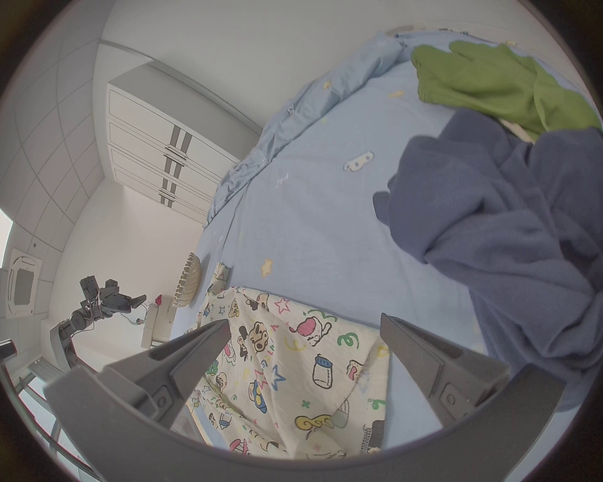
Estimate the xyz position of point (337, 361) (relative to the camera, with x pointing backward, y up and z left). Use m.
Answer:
(-0.130, -0.112, -0.034)

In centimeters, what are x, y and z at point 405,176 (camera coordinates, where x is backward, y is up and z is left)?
(-9.5, 4.4, -7.1)

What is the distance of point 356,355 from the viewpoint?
121 millimetres

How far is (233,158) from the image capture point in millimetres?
1257

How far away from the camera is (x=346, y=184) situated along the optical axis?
0.746 ft

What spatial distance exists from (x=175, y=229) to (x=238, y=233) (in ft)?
7.83

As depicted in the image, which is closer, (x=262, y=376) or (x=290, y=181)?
(x=262, y=376)

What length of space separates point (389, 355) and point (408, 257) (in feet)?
0.27

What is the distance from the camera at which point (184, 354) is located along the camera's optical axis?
4.9cm

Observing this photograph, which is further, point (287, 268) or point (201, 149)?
point (201, 149)

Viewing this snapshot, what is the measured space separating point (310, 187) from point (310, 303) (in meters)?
0.21

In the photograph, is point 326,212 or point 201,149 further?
point 201,149

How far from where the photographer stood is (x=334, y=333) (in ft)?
0.48

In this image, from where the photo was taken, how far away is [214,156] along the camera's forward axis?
4.036 feet

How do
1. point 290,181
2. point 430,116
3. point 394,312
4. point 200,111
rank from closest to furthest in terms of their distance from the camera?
1. point 394,312
2. point 430,116
3. point 290,181
4. point 200,111

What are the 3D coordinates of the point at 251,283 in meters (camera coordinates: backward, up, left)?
(-0.309, -0.081, 0.098)

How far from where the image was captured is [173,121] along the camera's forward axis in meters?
0.89

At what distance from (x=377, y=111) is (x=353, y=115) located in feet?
0.24

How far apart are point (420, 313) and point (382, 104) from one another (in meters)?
0.36

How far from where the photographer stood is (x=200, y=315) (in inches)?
17.17

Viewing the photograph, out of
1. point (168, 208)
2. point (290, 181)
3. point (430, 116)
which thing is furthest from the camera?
point (168, 208)

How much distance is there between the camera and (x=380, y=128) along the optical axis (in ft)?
0.73

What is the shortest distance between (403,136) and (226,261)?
0.51 metres
